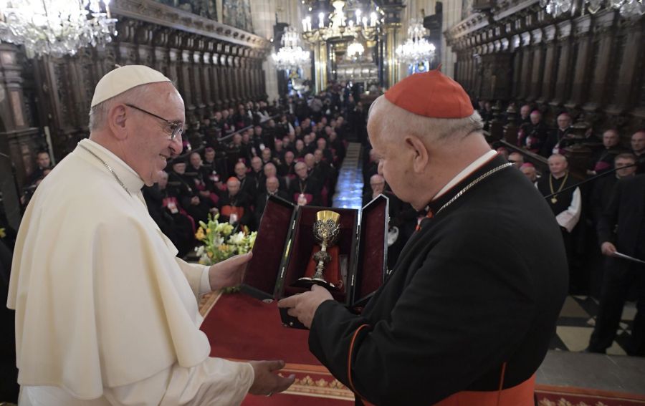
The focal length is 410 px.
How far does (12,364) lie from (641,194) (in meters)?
5.03

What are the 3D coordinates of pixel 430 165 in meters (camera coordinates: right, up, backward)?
(0.34, 0.12, -1.31)

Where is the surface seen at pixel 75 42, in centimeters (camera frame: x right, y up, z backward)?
(-350, 228, -588)

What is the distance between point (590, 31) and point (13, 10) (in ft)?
35.6

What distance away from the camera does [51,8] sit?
16.9 feet

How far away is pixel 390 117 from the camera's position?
1323 millimetres

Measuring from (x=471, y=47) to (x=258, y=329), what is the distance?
65.0 feet

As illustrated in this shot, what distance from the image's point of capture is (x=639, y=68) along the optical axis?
7.74 meters

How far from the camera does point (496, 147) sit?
8.50 metres

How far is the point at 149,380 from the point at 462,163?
1.30 meters

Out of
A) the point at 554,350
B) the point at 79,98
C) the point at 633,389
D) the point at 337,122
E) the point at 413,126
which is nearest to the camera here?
the point at 413,126

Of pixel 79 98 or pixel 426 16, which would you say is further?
pixel 426 16

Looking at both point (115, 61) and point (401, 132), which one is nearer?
point (401, 132)

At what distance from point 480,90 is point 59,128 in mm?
13828

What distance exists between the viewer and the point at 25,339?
1.45 metres

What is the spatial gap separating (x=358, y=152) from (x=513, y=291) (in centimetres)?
1690

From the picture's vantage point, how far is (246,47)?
22.6m

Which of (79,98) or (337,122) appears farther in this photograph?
(337,122)

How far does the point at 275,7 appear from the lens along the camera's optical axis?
27.8 m

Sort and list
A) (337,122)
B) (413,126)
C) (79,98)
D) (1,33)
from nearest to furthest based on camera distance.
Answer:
(413,126), (1,33), (79,98), (337,122)

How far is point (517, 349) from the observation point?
1.27 m

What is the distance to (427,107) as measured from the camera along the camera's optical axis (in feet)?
4.17

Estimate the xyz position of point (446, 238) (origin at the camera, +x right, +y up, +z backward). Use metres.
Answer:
(0.35, -0.10, -1.17)
